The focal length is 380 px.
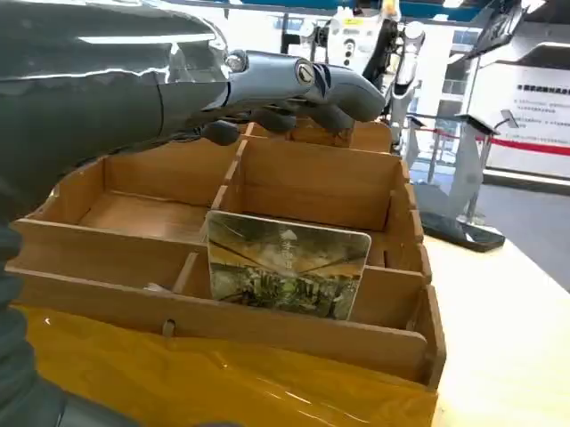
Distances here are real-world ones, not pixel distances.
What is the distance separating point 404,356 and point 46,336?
13.2cm

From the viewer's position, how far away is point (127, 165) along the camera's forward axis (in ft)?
0.82

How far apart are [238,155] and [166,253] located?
8.0cm

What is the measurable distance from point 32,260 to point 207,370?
102 millimetres

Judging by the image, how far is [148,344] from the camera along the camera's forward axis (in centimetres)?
13.8

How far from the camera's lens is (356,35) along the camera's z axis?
1.92 meters

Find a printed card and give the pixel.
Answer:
[288,265]

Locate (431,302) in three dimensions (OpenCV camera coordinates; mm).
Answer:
(55, 34, 144)

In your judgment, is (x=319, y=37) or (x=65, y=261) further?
(x=319, y=37)

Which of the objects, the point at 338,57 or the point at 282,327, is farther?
the point at 338,57

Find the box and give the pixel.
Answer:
[167,307]

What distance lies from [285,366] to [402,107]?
2.02 meters

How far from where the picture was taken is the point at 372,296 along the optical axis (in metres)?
0.16

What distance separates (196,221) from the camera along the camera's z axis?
9.45 inches

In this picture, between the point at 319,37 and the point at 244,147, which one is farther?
the point at 319,37

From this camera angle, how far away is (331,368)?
0.435 feet

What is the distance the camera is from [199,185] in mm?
250

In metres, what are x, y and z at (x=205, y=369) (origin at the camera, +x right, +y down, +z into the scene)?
(-0.028, 0.055, 0.132)

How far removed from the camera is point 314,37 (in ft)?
7.06
